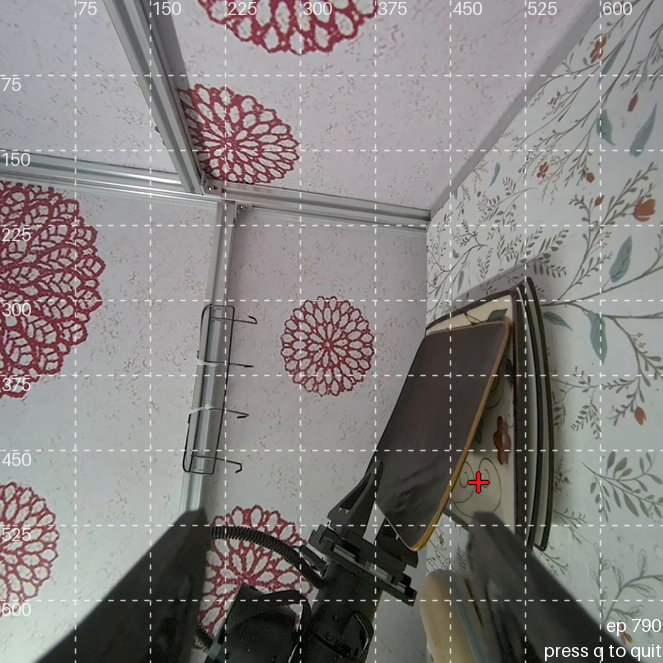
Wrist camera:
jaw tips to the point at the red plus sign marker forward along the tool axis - 7.9 in
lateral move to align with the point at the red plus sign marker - Right: 5.6 in
